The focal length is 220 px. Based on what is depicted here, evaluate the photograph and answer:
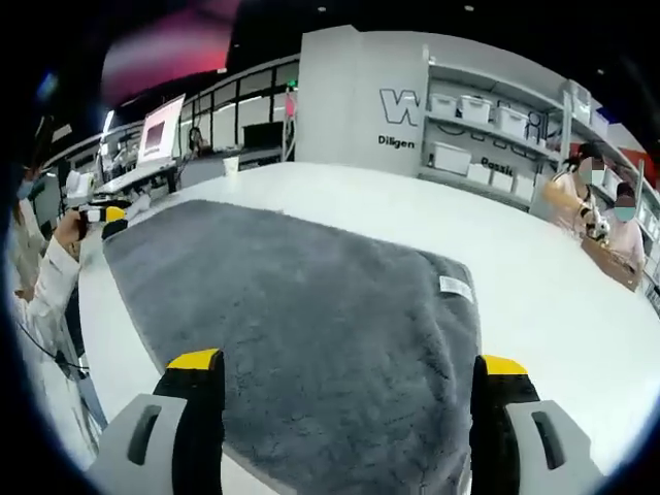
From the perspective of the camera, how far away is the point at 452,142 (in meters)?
2.076

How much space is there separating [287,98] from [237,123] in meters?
2.214

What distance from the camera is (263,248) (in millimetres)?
313

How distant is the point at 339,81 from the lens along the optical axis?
2159 mm

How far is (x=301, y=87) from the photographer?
7.448 feet

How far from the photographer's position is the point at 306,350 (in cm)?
17.2

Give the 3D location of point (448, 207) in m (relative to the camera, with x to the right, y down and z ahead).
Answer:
(0.317, -0.147, 0.586)

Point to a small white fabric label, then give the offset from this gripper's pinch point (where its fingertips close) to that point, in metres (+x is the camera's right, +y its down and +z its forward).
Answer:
(455,287), offset (0.134, -0.017, 0.124)

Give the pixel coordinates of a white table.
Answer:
(536, 309)

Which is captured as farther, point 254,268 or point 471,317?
point 254,268

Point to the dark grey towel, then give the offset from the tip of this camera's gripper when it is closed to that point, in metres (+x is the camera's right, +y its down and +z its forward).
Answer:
[310,309], offset (-0.042, -0.002, 0.086)

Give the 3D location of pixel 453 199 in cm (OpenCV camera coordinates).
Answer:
(39.8, -20.6, 69.1)

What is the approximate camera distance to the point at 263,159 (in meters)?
2.496

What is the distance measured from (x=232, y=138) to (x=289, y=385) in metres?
5.200

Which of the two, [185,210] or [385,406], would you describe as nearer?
[385,406]

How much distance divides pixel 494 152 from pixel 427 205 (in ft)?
7.569

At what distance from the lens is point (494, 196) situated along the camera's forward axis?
200.0 centimetres

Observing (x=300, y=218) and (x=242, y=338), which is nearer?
(x=242, y=338)

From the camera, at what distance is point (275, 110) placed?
323.2 centimetres

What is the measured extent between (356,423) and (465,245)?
1.208 feet
